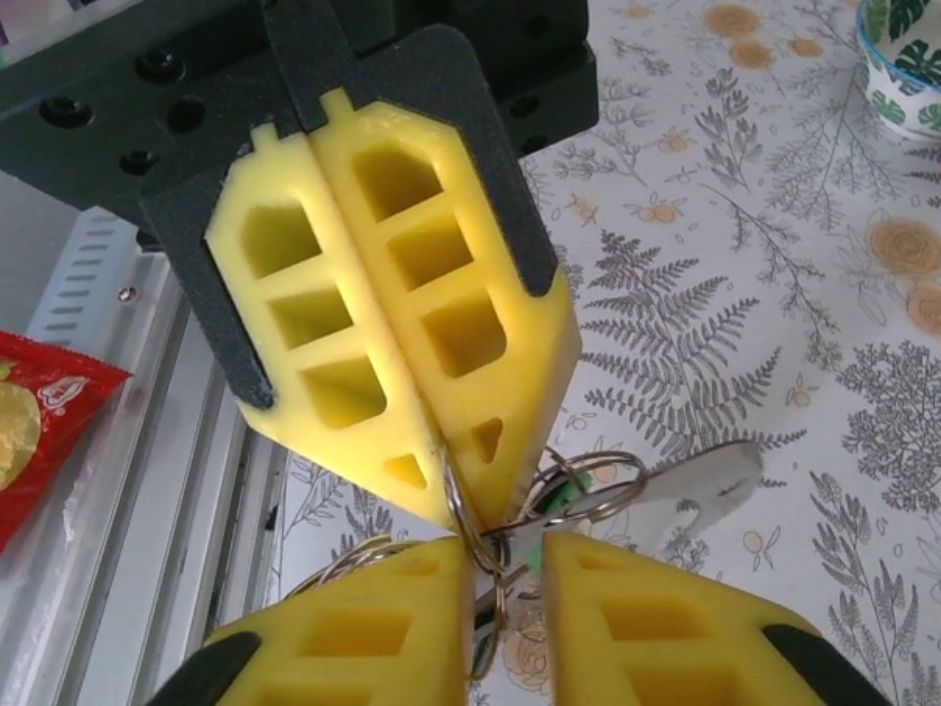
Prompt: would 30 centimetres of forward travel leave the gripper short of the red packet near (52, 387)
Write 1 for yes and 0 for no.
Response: 0

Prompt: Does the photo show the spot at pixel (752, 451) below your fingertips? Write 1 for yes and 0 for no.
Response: 0

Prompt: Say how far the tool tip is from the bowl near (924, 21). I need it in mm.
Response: about 446 millimetres

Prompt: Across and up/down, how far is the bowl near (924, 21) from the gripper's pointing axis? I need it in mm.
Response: right 264 millimetres, then up 88 millimetres

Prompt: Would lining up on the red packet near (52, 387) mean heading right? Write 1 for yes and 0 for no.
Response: 0

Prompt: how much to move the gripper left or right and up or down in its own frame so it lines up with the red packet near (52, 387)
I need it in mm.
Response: left 209 millimetres, then down 70 millimetres

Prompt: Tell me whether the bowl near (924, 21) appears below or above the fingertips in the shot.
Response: above

